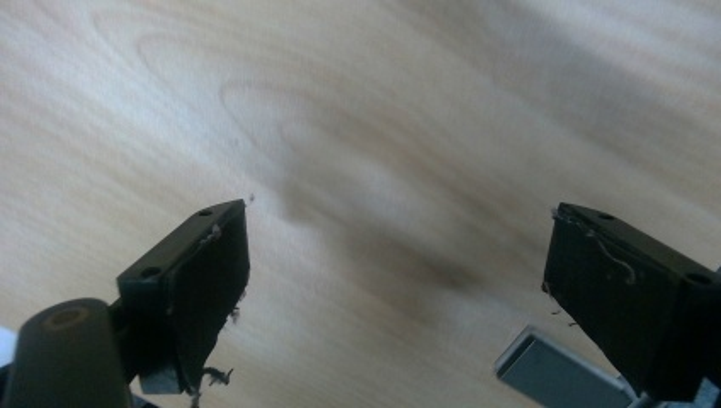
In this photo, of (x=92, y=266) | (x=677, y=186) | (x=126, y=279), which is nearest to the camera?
(x=126, y=279)

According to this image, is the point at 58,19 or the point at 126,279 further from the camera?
the point at 58,19

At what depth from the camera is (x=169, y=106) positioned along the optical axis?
0.120 meters

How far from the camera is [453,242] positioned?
0.125 m

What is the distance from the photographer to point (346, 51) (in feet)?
0.368

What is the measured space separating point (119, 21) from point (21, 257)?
0.315 feet

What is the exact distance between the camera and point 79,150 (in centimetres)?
12.6

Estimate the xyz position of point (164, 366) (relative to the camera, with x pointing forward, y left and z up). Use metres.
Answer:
(0.065, 0.035, -0.029)

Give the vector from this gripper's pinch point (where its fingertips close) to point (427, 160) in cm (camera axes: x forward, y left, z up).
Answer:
(0.6, -1.3, 2.0)

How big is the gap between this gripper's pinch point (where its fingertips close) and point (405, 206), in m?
0.013

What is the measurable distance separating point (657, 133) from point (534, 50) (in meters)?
0.046

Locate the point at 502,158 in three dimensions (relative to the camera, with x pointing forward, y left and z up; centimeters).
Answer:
(11.7, -4.5, 1.4)

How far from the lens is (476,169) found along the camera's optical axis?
4.66 inches

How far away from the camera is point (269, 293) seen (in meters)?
0.134

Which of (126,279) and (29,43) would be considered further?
(29,43)

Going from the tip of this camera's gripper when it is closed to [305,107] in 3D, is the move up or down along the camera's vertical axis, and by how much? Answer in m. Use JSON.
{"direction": "up", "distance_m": 0.037}

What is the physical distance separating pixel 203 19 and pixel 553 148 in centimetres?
11.6

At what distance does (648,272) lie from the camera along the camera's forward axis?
65mm

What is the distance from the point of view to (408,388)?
14.0 centimetres

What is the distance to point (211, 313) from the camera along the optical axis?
7.7 cm

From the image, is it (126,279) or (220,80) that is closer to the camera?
(126,279)

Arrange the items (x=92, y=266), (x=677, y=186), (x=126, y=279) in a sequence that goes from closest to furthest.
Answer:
(x=126, y=279), (x=677, y=186), (x=92, y=266)

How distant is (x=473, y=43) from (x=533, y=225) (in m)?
0.061

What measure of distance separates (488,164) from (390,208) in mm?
35

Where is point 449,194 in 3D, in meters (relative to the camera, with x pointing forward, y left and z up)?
(0.121, -0.029, 0.003)

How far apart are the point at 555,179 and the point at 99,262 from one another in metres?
0.162

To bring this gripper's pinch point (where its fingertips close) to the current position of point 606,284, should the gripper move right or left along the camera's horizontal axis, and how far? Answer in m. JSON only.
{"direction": "right", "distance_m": 0.042}
